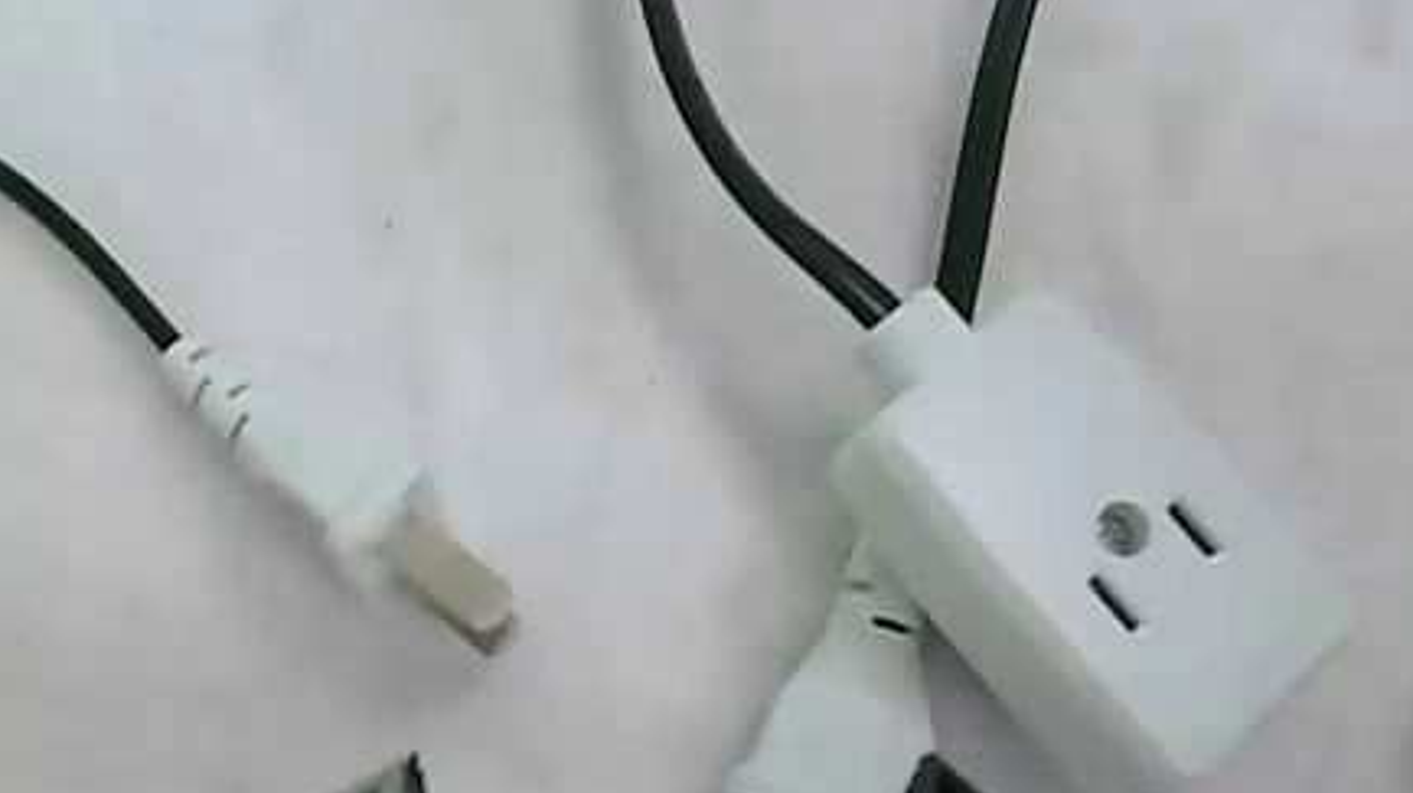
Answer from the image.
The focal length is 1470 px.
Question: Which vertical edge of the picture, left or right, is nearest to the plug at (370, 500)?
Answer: left

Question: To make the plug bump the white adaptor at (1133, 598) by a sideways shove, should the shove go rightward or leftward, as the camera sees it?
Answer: rightward

